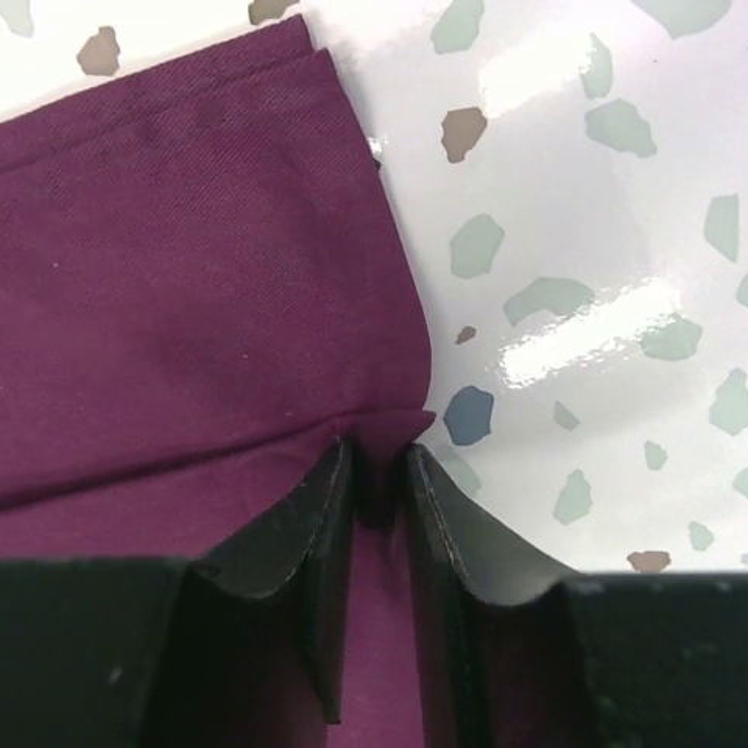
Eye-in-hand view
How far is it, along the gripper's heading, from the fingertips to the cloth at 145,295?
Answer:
about 2.1 centimetres
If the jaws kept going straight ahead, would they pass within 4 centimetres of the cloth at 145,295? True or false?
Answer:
false
